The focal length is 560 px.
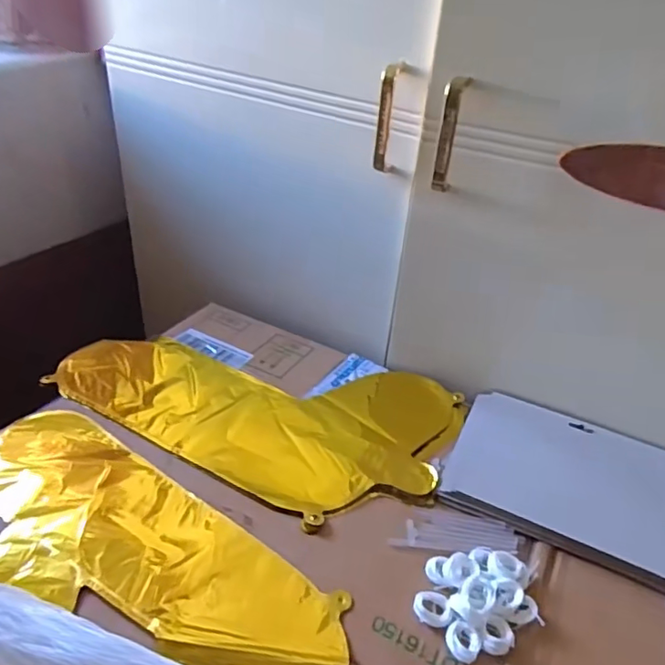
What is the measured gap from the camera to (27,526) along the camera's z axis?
45.6 centimetres

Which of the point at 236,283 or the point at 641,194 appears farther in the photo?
the point at 236,283

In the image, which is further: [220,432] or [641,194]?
[220,432]

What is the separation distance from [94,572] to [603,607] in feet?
1.283

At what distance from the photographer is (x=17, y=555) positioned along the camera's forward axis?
1.429 ft

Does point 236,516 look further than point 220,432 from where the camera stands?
No

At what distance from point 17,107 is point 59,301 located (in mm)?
378

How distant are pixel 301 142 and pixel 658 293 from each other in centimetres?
61.0

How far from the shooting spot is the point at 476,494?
50.8 cm

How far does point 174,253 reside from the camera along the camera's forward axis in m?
0.991

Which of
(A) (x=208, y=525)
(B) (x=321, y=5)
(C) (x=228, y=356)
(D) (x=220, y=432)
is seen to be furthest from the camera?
(B) (x=321, y=5)

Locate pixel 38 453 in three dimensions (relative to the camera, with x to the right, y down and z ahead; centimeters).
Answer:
(-27.0, 11.1, 51.8)

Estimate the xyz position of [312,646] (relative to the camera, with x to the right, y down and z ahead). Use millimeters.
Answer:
(-14, 219, 393)

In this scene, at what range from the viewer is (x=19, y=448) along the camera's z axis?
0.530 metres

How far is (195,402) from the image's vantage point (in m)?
0.601

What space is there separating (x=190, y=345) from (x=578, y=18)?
60.2cm

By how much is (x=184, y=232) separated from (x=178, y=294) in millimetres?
114

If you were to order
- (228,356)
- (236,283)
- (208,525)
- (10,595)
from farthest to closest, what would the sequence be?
(236,283) → (228,356) → (208,525) → (10,595)

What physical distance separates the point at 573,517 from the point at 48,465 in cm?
47.3

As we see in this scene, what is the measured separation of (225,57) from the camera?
80.9cm

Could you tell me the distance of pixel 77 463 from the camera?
1.661 ft

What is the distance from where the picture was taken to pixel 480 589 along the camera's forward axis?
424 mm

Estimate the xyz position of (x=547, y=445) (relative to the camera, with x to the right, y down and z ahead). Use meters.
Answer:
(0.218, 0.114, 0.570)
